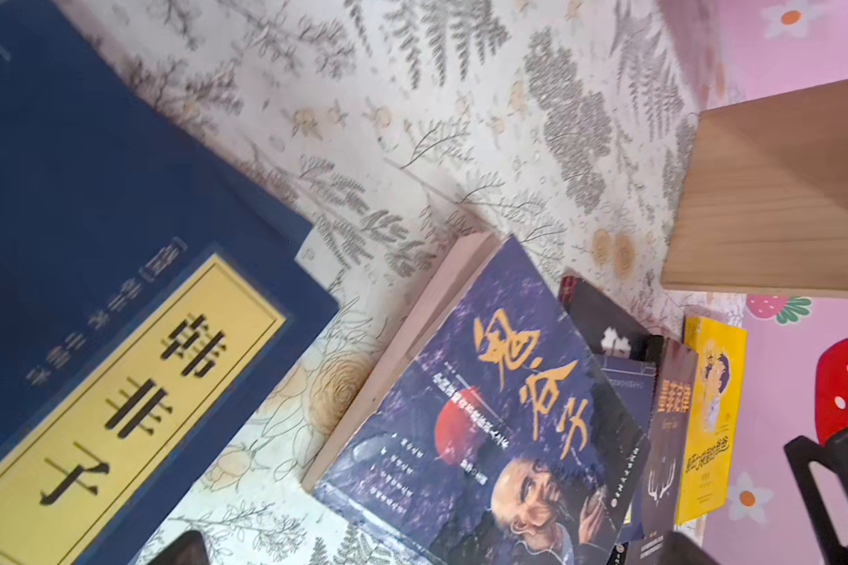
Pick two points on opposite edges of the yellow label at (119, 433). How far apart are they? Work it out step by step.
Physical size ≈ 3.0 cm
Opposite edges: (75, 389), (154, 468)
Apparent size = sqrt((154 - 75)^2 + (468 - 389)^2) = 112 px
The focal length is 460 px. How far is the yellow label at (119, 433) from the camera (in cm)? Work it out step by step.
Depth = focal length * physical size / apparent size = 460 * 3.0 / 112 = 12.3 cm
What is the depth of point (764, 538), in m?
0.579
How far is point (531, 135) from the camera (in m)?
0.300
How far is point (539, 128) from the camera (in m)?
0.305
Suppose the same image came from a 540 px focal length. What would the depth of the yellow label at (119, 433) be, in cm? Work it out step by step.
Depth = focal length * physical size / apparent size = 540 * 3.0 / 112 = 14.5 cm
